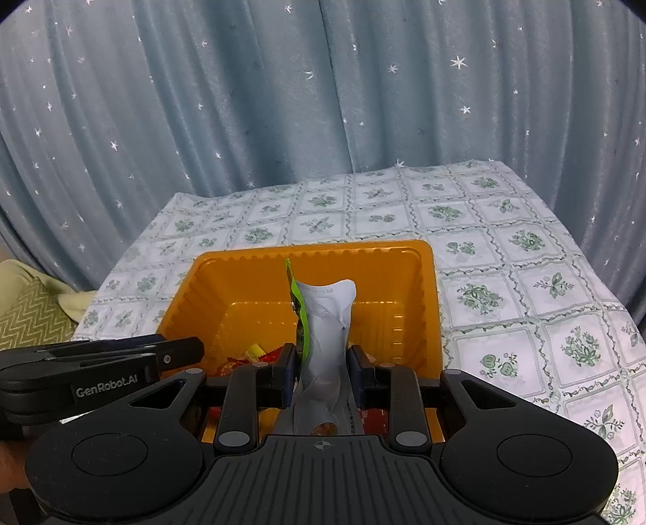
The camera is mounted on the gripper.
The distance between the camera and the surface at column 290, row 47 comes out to 42.5cm.
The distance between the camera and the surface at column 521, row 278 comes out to 30.5cm.
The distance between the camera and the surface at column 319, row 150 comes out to 58.0cm.
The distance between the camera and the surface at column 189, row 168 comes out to 64.6cm.
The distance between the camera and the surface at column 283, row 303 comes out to 35.9cm.
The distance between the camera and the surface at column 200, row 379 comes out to 8.3cm.
